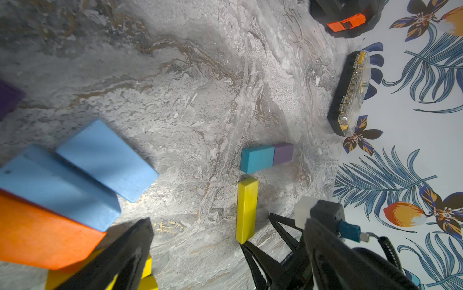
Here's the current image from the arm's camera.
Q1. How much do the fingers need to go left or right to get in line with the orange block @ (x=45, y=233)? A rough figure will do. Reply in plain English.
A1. Measured left/right from the fingertips, the orange block @ (x=45, y=233) sits 4 inches to the left.

